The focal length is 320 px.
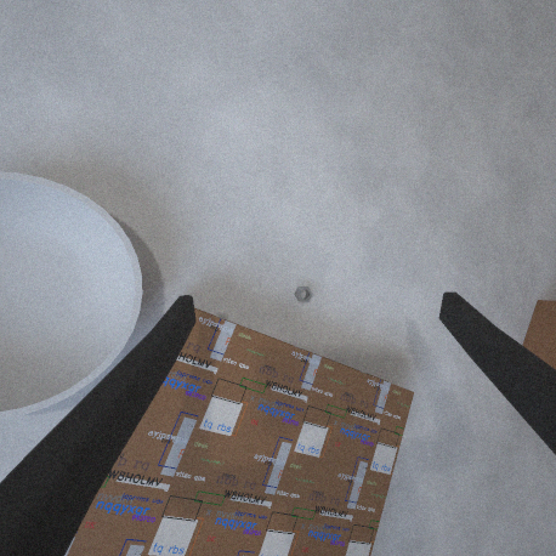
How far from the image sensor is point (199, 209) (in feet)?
0.62

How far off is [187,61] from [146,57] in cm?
2.2

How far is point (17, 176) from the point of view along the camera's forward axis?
0.14m

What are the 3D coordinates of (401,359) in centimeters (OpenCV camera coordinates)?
(9.3, 6.1, 24.3)

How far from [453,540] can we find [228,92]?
36.7 centimetres

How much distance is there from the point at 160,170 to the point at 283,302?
0.11m

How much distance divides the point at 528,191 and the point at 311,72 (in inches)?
9.95

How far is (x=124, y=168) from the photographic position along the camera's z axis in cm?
17.5

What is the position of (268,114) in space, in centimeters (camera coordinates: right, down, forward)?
(-0.6, -10.7, 20.6)

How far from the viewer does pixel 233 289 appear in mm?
197

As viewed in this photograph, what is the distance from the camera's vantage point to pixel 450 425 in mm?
261

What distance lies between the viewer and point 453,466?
0.26m

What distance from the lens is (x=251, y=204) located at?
0.660ft

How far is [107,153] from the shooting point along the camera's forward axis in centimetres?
17.2
